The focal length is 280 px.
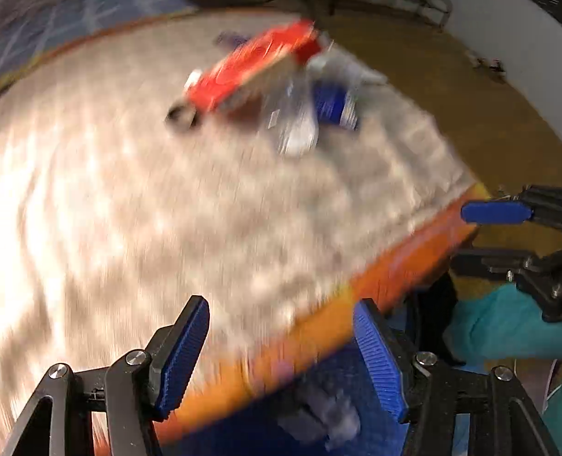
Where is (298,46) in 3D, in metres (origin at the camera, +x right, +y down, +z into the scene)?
(0.017, -0.178, 0.236)

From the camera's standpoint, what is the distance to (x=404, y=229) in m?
0.266

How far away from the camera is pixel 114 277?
0.599 ft

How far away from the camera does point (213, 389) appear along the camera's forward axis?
0.167m

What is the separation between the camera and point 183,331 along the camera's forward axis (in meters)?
0.094

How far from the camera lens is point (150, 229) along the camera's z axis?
20.7 cm

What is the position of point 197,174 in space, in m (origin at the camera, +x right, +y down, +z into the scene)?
(-0.073, -0.047, 0.240)

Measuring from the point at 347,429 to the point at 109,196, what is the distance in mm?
442

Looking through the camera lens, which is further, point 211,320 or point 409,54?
point 409,54

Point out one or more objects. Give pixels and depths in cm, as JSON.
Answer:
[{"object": "red box", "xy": [250, 69], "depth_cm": 23.7}]

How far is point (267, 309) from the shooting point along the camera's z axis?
20.1 centimetres

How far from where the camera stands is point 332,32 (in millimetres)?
1256

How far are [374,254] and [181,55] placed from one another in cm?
37.0

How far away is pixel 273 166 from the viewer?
261 millimetres

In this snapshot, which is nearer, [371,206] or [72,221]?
[72,221]

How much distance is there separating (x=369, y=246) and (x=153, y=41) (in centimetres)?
44.2

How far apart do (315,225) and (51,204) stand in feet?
0.801

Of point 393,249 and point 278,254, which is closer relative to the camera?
point 278,254
